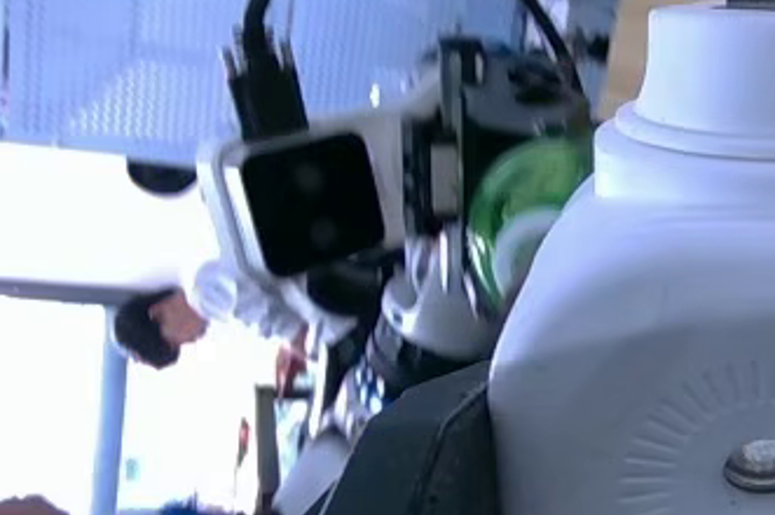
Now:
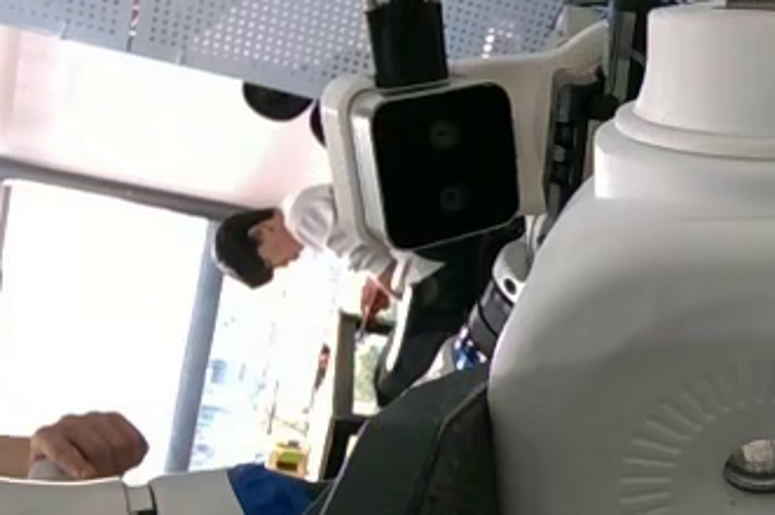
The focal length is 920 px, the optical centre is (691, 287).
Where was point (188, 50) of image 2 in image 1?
[64, 133]
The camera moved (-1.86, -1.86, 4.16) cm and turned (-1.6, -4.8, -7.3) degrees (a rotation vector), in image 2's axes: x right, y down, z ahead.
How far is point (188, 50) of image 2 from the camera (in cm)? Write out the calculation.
Same point in image 1: (64, 133)
Lens distortion: too large to triangulate
Estimated depth ≈ 146.3 cm
